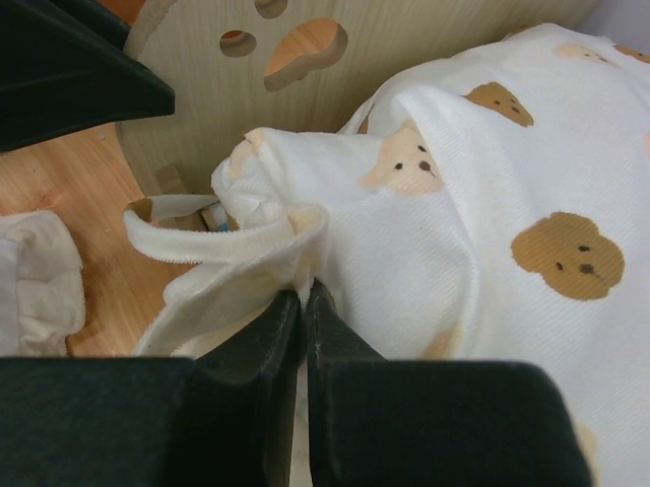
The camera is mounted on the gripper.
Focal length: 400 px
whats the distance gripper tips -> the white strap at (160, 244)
roughly 5.4 cm
